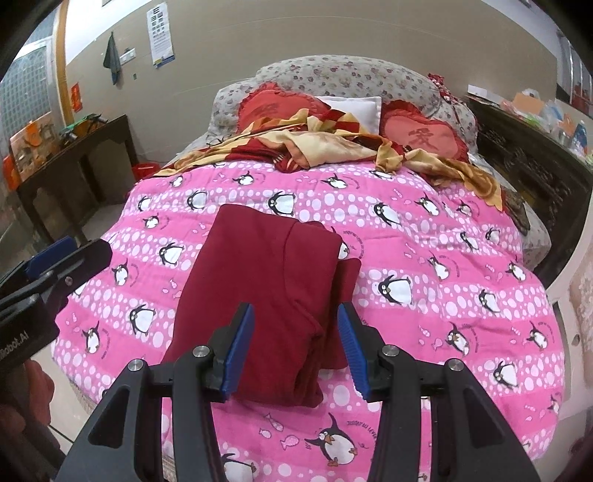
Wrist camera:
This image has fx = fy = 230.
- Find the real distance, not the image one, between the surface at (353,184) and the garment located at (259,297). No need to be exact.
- 284 mm
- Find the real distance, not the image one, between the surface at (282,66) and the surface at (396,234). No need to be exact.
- 989 mm
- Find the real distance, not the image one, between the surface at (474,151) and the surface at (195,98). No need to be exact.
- 1686 mm
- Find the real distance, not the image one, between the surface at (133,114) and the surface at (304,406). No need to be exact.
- 2049 mm
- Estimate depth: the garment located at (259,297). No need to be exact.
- About 251 mm from the camera.
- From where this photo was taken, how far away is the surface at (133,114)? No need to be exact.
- Roughly 1207 mm.
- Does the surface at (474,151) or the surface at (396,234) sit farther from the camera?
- The farther one is the surface at (474,151).
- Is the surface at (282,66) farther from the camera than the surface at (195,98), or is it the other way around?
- The surface at (195,98) is farther.
